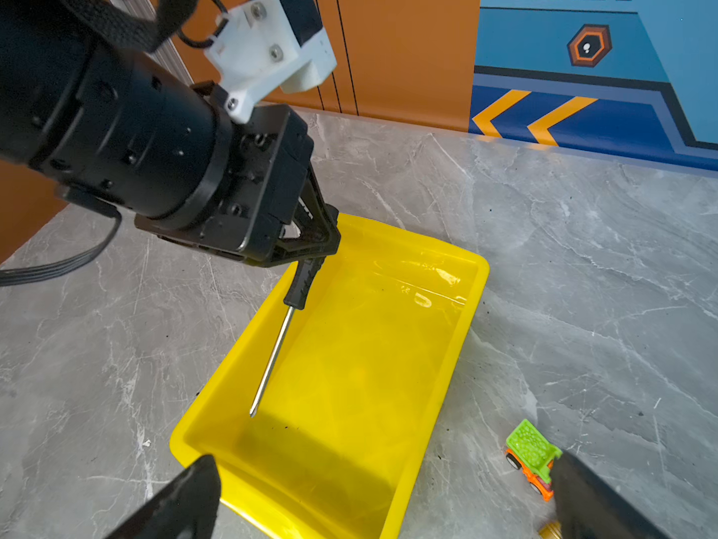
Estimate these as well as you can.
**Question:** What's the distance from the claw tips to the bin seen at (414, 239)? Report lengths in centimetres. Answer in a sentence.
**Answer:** The Euclidean distance from the gripper fingertips to the bin seen at (414, 239) is 25.2 centimetres.

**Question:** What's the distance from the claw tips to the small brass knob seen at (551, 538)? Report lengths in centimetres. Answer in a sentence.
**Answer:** The Euclidean distance from the gripper fingertips to the small brass knob seen at (551, 538) is 22.3 centimetres.

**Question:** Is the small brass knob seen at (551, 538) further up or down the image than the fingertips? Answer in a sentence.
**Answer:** In the image, the small brass knob seen at (551, 538) appears further down.

